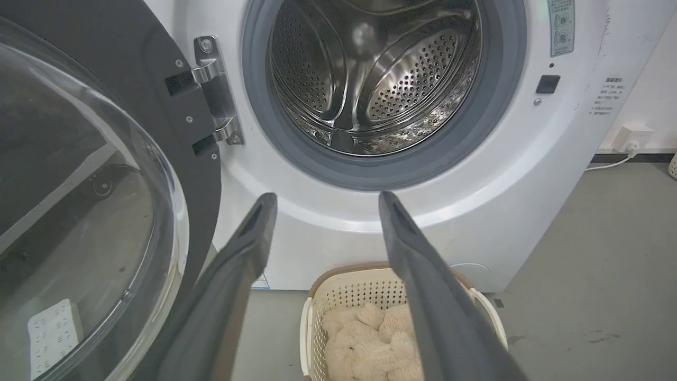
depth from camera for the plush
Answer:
~0.431 meters
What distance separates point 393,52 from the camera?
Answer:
~0.646 meters
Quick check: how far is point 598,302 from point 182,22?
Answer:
~0.948 meters
